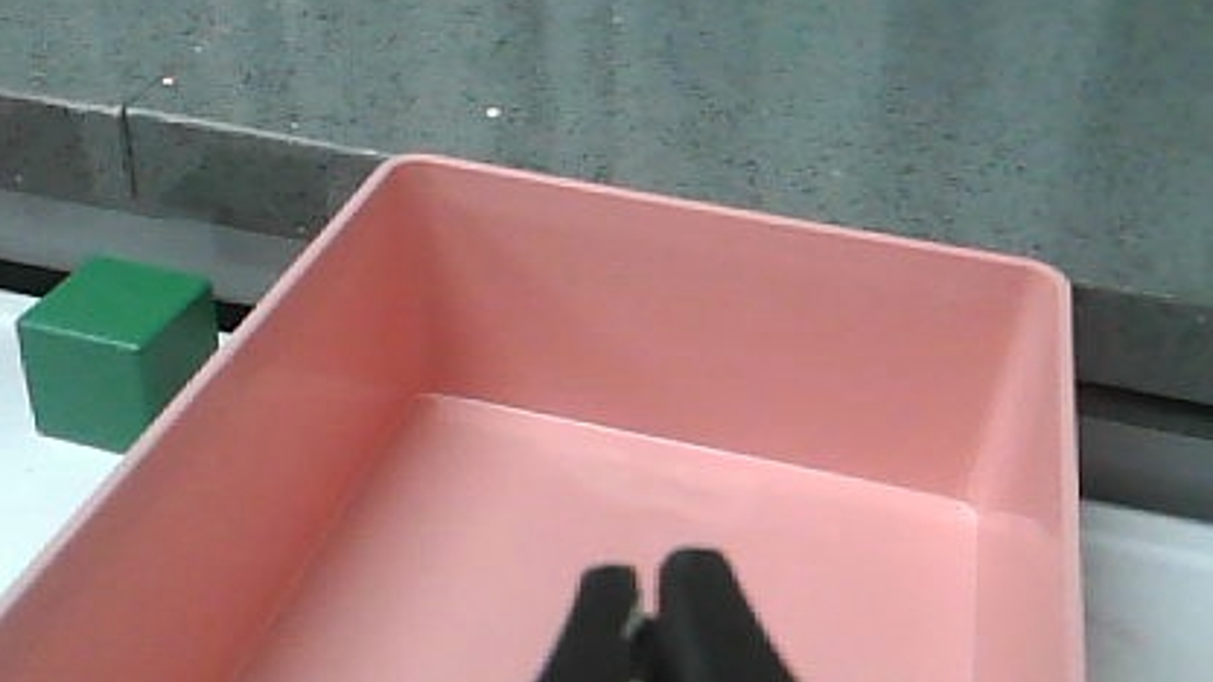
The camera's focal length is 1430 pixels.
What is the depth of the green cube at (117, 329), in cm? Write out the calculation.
Actual size ≈ 6.7 cm
Endpoints: (91, 445), (132, 263)
Size in pixels = sqrt((132 - 91)^2 + (445 - 263)^2) = 187 px
Distance = focal length * actual size / size in pixels = 1430 * 6.7 / 187 = 51.2 cm
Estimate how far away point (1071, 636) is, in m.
0.346
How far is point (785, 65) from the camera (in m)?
0.635
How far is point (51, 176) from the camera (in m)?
0.557
